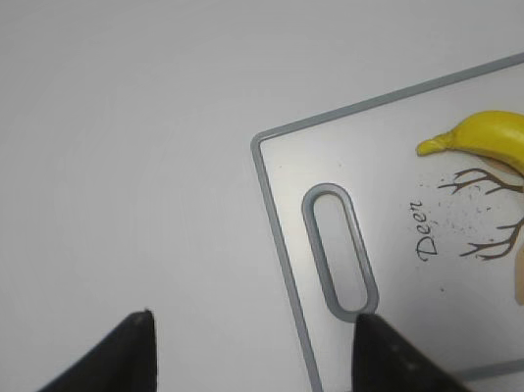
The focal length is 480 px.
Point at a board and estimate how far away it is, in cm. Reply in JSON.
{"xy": [360, 128], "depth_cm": 38.2}
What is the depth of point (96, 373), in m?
0.088
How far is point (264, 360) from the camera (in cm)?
38.8
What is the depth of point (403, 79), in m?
0.380
